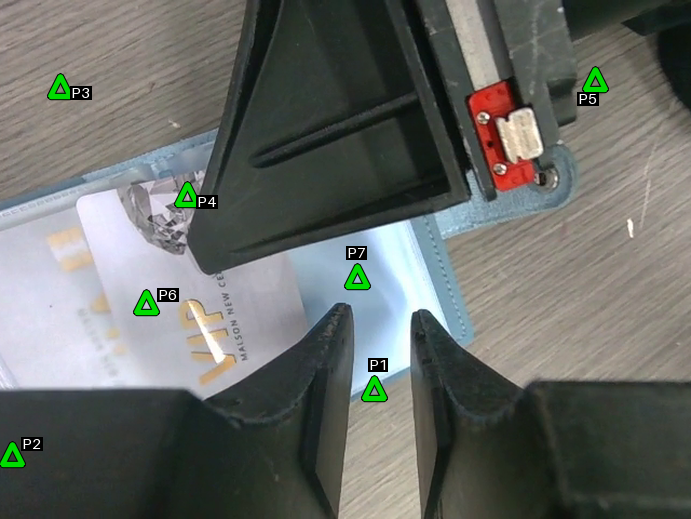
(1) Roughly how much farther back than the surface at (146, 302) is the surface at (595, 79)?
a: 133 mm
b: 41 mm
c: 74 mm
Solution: b
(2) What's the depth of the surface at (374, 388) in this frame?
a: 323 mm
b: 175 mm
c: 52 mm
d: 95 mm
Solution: b
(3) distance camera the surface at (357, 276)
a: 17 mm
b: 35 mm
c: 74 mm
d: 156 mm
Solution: d
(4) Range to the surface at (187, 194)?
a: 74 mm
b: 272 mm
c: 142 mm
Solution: c
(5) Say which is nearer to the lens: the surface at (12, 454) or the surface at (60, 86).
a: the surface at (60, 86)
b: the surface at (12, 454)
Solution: b
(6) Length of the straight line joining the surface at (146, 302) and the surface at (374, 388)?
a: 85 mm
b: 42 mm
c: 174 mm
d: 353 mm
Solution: a
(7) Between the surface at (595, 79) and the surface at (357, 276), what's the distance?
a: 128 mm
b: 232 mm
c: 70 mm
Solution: a
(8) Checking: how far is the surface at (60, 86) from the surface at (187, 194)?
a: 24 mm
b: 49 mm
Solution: b
